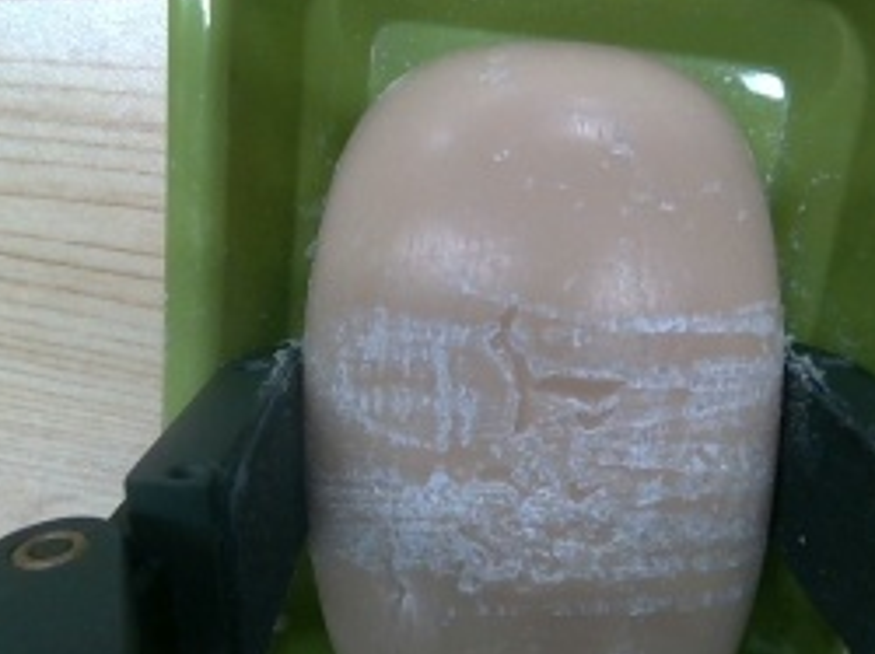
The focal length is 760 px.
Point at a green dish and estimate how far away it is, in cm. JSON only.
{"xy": [869, 54], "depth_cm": 10.1}
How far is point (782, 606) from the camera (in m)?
0.097
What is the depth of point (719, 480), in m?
0.077
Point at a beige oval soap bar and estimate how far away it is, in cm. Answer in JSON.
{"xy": [544, 327], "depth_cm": 7.1}
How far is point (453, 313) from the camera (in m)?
0.071
